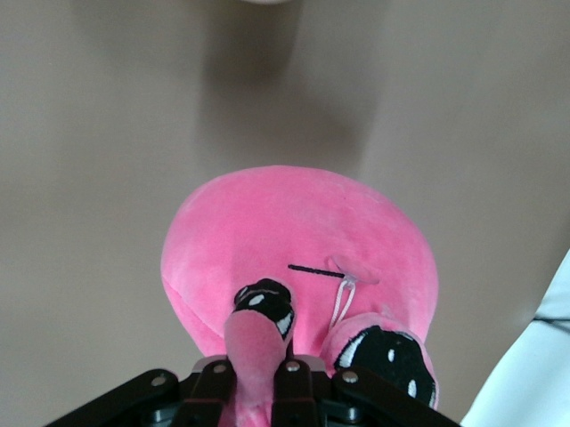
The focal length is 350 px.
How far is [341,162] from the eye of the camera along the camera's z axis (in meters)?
0.45

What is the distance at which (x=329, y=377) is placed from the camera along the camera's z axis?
116mm

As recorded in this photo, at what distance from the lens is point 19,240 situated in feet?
1.62

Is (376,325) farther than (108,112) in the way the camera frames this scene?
No

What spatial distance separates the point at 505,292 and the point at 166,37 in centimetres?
58.8

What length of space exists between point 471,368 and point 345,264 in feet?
1.78

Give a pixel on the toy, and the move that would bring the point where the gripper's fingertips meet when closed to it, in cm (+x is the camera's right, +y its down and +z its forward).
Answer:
(294,222), offset (1.5, -5.5, 3.3)

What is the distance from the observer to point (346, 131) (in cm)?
43.4

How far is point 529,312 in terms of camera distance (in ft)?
1.76

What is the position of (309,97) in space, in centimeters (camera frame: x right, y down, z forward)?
(2.7, -14.4, 42.0)

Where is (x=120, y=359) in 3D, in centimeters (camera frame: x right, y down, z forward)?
(-28.0, 24.4, 57.5)

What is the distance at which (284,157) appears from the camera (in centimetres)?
44.8

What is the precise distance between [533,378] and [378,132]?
500 mm

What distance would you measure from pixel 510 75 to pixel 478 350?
1.392ft

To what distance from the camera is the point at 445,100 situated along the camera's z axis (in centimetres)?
42.1

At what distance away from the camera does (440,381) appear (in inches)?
23.23

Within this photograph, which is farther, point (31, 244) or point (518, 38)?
point (31, 244)
